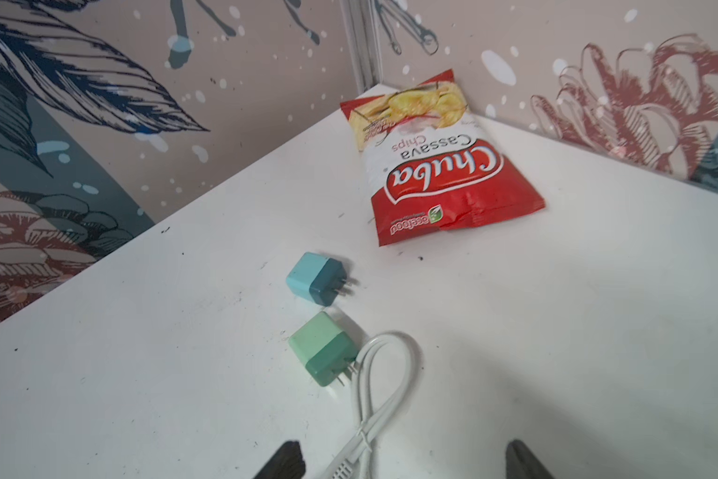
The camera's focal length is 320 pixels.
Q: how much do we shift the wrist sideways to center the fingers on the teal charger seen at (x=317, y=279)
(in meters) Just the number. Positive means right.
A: -0.079
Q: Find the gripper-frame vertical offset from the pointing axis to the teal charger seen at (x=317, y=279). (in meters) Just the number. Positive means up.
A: -0.051
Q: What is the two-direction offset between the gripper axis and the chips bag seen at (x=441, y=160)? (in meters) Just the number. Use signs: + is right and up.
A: +0.047, +0.036
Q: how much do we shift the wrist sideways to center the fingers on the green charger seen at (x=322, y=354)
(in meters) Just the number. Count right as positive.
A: -0.063
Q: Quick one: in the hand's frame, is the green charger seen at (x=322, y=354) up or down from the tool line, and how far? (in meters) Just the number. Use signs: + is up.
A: -0.081
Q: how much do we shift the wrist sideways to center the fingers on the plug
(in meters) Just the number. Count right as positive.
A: -0.042
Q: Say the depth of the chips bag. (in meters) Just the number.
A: 0.358
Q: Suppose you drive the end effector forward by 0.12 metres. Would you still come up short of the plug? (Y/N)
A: N
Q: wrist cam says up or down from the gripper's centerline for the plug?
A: down
